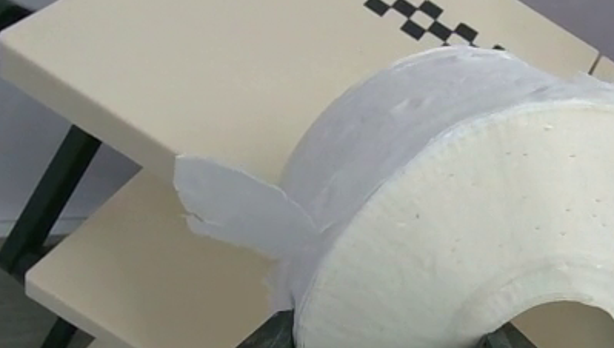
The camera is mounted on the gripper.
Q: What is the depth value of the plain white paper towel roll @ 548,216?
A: It's 122 millimetres away.
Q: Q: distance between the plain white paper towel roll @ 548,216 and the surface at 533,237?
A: Looks like 5 millimetres.
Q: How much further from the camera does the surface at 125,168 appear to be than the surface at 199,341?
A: Roughly 281 millimetres.
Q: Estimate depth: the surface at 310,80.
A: 331 millimetres, roughly.
